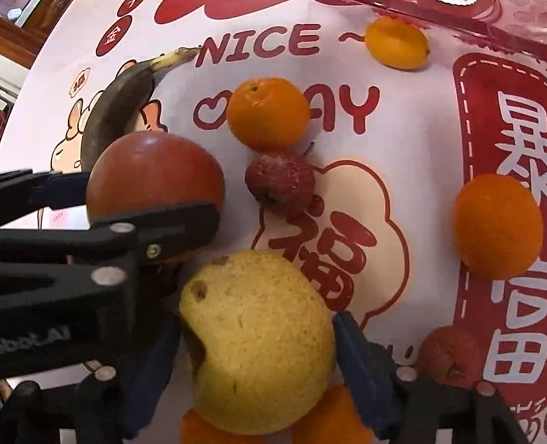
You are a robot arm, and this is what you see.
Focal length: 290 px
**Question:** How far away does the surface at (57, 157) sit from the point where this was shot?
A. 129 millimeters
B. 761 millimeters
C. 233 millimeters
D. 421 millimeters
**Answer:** C.

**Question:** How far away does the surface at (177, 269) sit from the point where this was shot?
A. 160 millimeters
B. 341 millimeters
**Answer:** A.

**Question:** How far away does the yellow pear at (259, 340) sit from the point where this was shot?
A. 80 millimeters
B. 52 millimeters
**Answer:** A.

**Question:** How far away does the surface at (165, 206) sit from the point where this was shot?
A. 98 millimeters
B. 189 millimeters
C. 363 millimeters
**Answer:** A.

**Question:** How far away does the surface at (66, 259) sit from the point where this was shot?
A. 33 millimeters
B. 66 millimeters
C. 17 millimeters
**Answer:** B.

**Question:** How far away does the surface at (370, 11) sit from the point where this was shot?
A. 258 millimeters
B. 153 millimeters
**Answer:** B.

